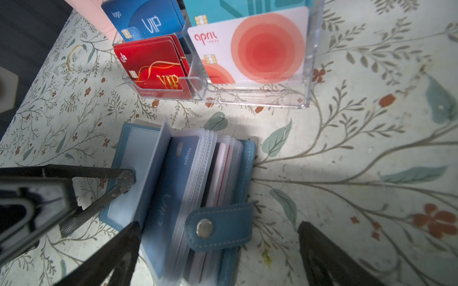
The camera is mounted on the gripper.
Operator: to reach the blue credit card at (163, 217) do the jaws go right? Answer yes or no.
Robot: No
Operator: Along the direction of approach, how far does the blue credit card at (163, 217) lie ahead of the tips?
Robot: Approximately 15 millimetres
